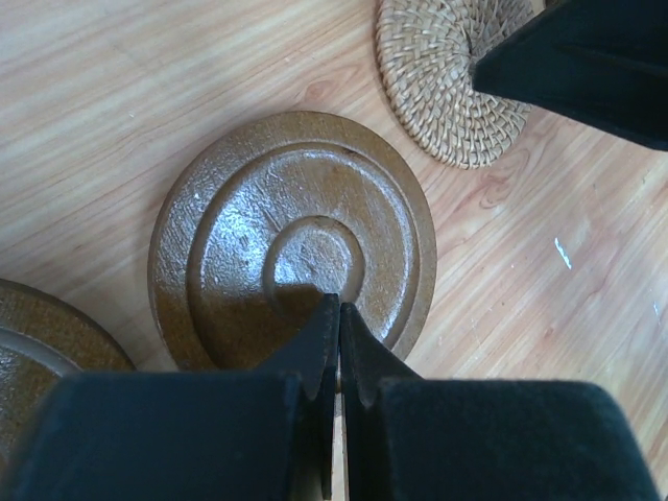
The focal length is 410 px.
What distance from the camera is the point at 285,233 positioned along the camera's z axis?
0.450 feet

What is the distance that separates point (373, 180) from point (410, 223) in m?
0.03

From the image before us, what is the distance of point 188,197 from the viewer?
0.12 m

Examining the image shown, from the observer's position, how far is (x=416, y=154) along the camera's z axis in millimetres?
173

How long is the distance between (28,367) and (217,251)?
0.183ft

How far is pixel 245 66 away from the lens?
0.433 ft

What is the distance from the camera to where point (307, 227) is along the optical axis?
142mm

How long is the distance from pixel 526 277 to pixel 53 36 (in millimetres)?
224

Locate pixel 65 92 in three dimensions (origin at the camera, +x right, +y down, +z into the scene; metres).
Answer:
(-0.073, -0.043, 0.108)

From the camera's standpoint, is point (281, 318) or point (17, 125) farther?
point (281, 318)

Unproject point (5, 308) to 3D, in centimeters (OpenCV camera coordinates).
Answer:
(-8.1, 1.3, 9.7)

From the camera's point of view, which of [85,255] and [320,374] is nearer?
[320,374]

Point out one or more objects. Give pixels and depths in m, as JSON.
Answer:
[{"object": "dark brown ringed coaster", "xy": [292, 224], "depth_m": 0.139}]

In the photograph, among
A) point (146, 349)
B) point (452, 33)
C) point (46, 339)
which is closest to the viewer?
point (46, 339)

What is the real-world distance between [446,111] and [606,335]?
0.688 feet

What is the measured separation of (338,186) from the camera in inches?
5.75

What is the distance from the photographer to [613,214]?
0.876ft

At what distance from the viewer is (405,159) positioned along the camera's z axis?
170 mm
